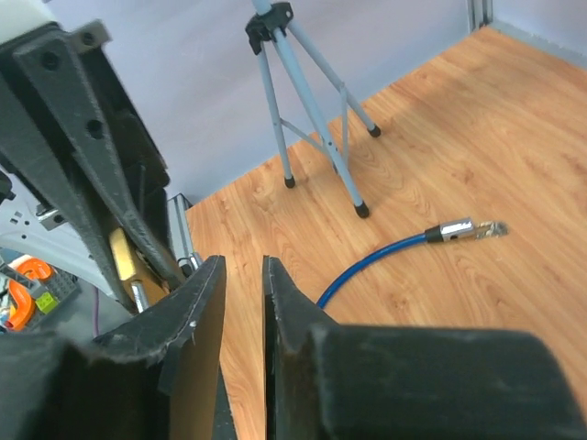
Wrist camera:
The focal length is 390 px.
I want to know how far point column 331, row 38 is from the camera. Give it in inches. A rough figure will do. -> about 30 inches
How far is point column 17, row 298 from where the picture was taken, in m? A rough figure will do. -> about 0.79 meters
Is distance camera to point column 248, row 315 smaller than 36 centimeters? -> no
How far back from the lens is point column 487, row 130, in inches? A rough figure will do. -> about 26 inches
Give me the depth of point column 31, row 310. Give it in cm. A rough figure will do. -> about 79 centimeters
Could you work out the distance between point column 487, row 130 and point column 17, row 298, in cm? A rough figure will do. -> about 97 centimeters
